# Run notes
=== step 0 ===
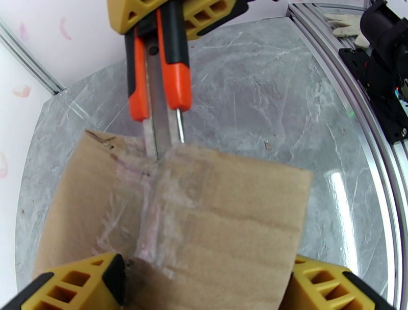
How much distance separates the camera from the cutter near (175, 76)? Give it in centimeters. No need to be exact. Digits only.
9
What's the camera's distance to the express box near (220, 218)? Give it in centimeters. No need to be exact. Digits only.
7
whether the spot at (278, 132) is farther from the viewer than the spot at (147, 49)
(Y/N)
Y.
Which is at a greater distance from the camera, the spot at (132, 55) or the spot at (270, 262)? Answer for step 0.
spot at (132, 55)
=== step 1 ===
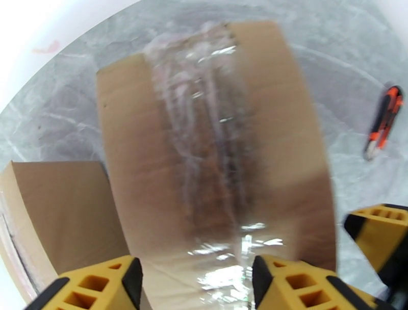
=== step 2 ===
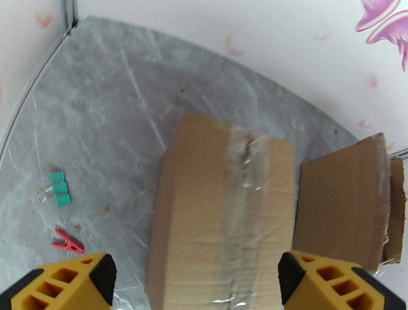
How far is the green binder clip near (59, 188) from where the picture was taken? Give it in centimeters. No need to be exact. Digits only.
27
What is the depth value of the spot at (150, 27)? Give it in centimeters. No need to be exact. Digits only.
40
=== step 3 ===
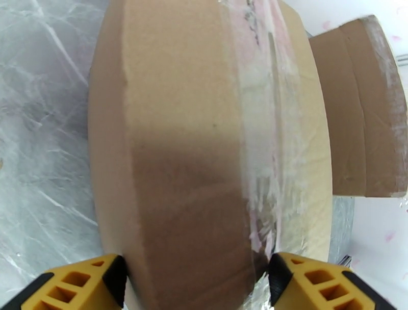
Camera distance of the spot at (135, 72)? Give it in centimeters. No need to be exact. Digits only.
7
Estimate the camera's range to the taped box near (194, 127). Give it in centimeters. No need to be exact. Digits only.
7
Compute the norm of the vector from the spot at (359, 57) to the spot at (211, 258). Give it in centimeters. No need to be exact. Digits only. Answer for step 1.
38
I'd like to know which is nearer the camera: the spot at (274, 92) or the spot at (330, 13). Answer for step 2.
spot at (330, 13)
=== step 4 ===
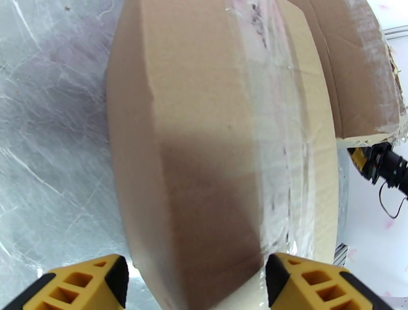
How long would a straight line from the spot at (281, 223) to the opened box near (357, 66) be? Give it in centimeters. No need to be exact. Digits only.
15
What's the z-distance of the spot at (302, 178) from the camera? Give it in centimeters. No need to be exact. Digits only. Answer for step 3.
11
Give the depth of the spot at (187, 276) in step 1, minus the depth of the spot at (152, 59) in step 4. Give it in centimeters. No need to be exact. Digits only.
5
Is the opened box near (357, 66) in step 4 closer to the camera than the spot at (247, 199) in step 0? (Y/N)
N.
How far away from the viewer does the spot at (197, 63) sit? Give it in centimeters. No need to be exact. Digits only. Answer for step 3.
8
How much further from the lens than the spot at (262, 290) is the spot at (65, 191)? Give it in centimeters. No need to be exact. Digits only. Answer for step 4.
9
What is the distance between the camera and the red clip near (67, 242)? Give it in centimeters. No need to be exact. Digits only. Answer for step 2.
26
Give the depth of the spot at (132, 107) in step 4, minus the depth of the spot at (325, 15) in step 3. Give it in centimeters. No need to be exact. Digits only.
-28
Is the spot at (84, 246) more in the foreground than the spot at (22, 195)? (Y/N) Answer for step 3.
N.
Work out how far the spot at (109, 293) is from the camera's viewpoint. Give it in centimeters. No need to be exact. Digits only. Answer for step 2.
8
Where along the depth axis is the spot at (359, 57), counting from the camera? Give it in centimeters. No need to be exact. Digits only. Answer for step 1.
25
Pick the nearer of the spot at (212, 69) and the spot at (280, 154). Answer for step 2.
spot at (280, 154)
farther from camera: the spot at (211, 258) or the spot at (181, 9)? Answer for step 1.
spot at (181, 9)
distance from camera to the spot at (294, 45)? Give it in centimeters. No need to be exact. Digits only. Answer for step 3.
11
